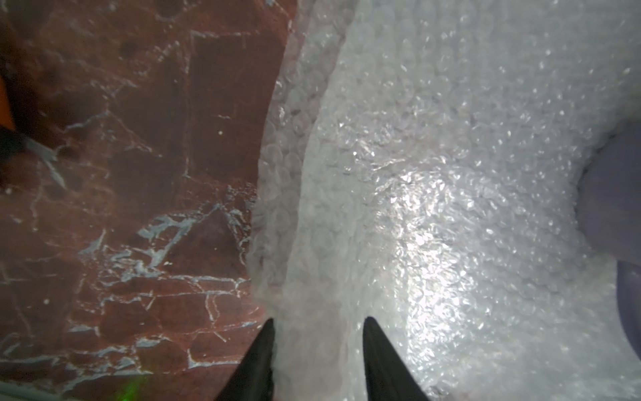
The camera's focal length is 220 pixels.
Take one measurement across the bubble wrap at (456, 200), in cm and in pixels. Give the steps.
True size ≈ 17.0 cm
Edges: (257, 200), (575, 200)
Apparent size = 575 - 257 = 318 px
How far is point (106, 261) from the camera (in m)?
0.121
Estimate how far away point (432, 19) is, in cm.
9.7
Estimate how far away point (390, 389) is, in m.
0.062
